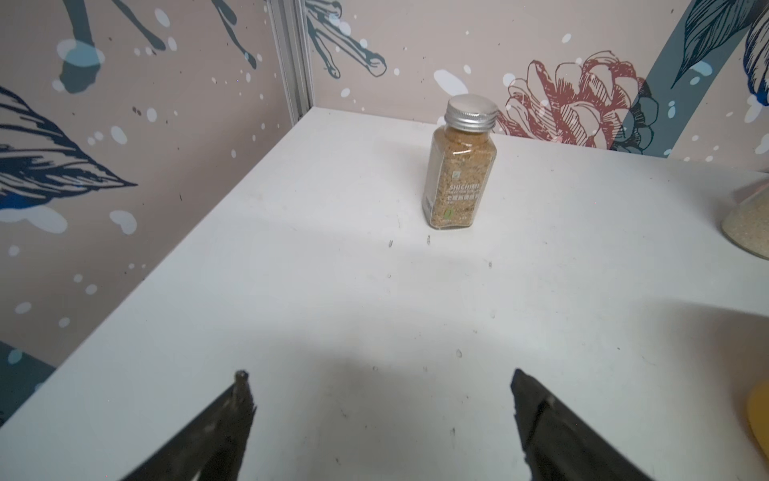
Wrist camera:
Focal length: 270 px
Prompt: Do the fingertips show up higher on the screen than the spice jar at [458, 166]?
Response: No

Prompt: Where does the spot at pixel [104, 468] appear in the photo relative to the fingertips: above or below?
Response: Below

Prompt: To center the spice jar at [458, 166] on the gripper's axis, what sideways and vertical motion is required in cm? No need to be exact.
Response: Right: 7 centimetres, up: 3 centimetres

